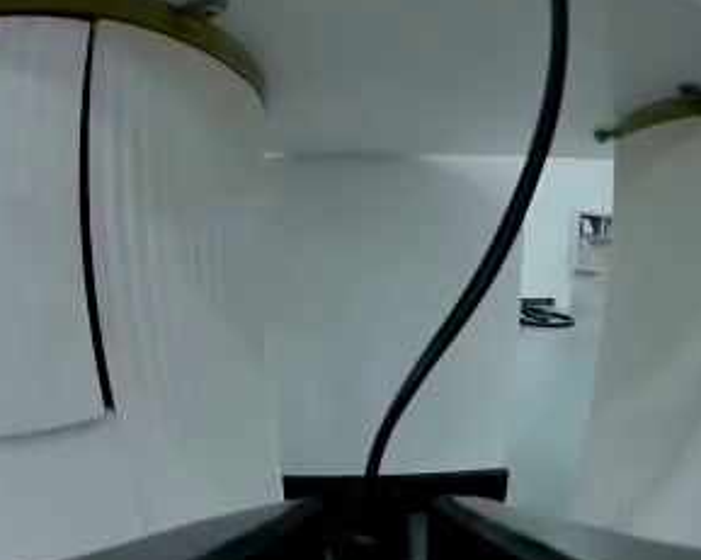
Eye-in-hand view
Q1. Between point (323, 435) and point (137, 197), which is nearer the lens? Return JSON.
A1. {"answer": "point (137, 197)"}

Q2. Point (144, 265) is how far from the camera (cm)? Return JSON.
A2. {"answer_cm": 20}

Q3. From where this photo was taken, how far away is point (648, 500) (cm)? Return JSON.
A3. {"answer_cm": 28}

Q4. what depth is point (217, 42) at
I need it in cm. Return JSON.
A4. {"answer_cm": 24}

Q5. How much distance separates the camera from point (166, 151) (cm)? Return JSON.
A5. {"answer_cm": 21}

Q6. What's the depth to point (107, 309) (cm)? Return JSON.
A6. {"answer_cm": 18}

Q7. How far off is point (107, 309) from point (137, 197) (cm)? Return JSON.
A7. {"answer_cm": 7}

